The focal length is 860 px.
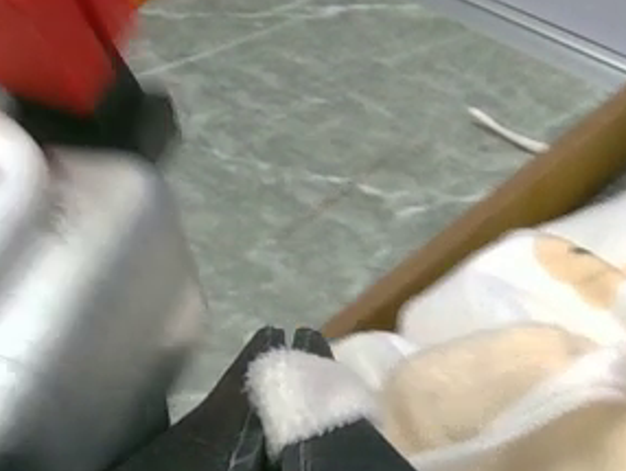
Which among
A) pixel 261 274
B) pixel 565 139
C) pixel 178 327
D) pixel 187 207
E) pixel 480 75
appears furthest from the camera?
pixel 480 75

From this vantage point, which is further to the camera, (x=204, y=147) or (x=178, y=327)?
(x=204, y=147)

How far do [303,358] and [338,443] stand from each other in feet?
0.110

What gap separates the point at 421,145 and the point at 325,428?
439mm

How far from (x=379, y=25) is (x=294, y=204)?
0.594ft

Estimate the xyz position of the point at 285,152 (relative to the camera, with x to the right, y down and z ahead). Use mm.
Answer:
(-17, -52, 541)

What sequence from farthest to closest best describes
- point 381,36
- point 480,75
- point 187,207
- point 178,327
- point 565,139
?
1. point 381,36
2. point 480,75
3. point 187,207
4. point 565,139
5. point 178,327

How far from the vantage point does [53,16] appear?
9.4 cm

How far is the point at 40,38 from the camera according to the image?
0.093 meters

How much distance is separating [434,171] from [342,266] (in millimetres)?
87

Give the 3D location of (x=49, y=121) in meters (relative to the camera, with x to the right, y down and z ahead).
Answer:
(-0.030, -0.013, 0.098)

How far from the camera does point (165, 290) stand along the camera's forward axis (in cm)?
10.1

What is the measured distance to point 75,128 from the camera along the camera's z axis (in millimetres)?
97

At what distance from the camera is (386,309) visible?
1.017 feet

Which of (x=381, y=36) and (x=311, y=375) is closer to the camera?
(x=311, y=375)

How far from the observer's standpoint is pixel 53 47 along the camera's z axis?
94 mm

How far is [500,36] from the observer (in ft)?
1.925

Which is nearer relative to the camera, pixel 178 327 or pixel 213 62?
pixel 178 327

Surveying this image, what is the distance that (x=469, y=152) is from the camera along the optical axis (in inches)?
20.30

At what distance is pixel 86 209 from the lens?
8.9cm

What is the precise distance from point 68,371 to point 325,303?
0.375 meters

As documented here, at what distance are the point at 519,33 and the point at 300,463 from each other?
54.0 centimetres

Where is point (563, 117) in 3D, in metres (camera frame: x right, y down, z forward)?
(0.153, -0.072, 0.524)
